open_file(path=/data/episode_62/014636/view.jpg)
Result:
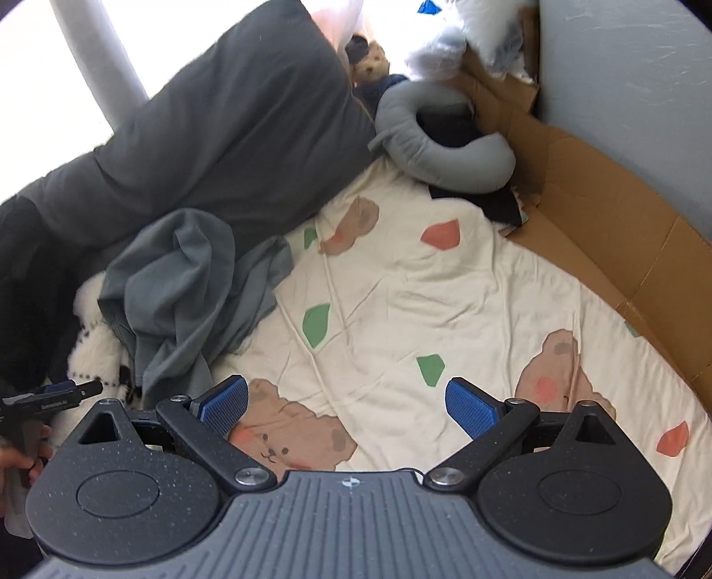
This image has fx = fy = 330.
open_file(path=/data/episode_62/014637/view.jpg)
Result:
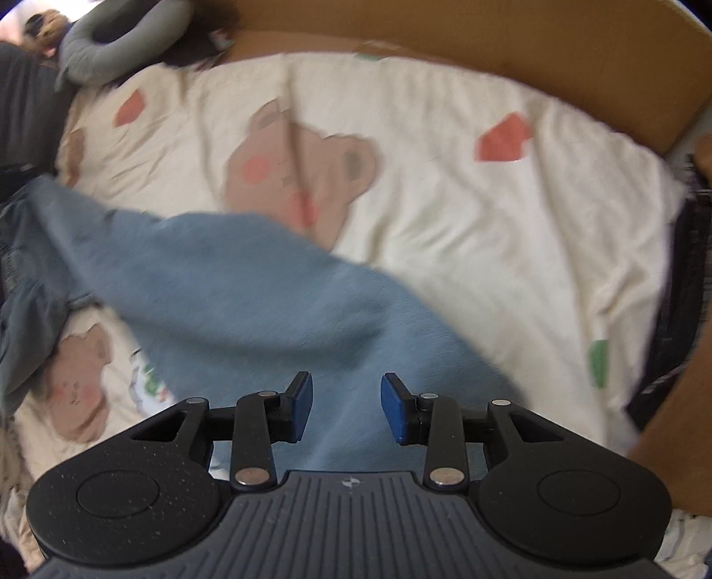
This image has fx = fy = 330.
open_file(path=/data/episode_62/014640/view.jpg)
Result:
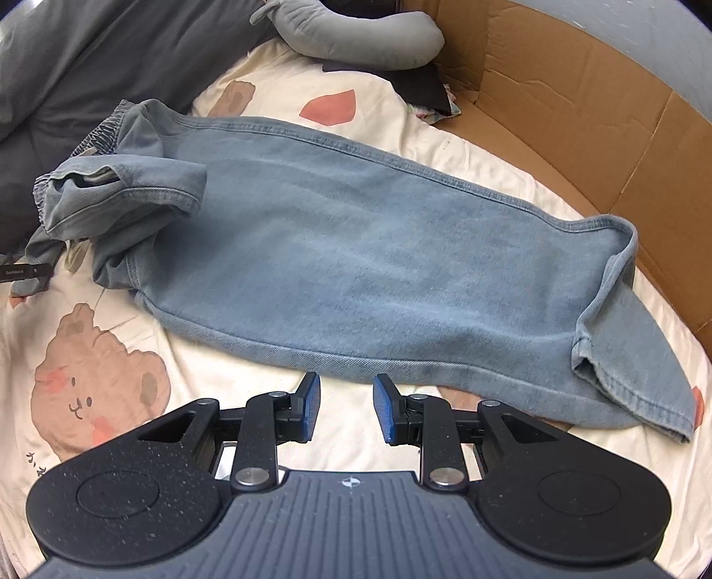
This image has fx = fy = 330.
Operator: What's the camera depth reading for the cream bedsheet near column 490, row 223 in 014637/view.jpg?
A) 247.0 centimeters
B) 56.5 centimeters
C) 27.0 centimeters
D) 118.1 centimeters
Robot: C)
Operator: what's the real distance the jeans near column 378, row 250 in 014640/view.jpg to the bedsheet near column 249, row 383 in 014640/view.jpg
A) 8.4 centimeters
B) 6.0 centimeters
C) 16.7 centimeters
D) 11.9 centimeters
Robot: C)
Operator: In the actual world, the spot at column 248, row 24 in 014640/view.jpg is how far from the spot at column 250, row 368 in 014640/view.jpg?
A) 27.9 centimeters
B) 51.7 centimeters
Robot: B)
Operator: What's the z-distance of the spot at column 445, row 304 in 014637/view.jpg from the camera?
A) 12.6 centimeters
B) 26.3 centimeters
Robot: B)
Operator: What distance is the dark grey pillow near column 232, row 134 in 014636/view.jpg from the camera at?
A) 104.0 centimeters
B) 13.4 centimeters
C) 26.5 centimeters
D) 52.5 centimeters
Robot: D)
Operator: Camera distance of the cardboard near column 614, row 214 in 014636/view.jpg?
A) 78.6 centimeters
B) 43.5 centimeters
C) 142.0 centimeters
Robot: B)
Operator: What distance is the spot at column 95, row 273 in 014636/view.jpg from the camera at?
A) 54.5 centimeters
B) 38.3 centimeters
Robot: A)
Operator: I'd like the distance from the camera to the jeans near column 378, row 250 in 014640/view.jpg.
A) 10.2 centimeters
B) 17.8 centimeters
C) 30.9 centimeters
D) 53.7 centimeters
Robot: C)
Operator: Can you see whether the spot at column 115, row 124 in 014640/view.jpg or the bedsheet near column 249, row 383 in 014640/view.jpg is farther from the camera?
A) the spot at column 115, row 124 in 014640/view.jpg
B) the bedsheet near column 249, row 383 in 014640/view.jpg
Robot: A)
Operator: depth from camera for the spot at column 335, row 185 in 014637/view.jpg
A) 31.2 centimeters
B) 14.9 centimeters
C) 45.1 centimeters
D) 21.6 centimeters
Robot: A)
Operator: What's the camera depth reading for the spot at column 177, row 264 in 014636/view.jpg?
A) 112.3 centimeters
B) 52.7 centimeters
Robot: B)
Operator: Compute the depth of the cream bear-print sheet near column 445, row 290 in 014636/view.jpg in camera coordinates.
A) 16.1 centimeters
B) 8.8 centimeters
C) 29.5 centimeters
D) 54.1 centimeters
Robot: D)
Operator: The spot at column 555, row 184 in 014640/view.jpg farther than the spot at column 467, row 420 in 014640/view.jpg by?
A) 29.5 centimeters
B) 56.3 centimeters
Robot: A)
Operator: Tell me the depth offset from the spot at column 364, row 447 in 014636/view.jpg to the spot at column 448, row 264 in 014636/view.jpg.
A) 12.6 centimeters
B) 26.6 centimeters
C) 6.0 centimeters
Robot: A)
